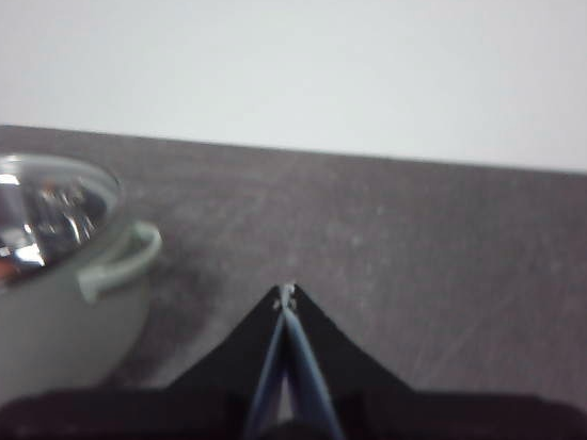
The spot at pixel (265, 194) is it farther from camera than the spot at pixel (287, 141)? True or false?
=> False
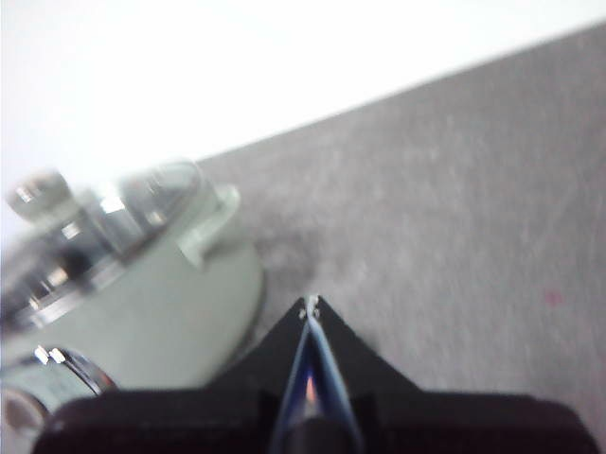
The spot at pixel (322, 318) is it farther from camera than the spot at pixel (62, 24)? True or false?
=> False
